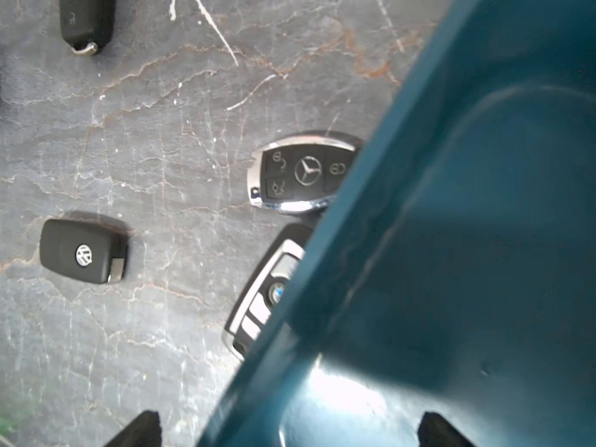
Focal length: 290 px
(1) What's the approach distance from the fingertips to the BMW key at pixel x=266, y=291, in inches? No need to be exact.
Solution: 2 inches
(2) Is the BMW key at pixel x=266, y=291 sitting left or right of the fingertips?
Solution: Left
(3) Does the robot need to move its hand up or down, as its camera sees things, to point at the BMW key at pixel x=266, y=291?
Solution: Up
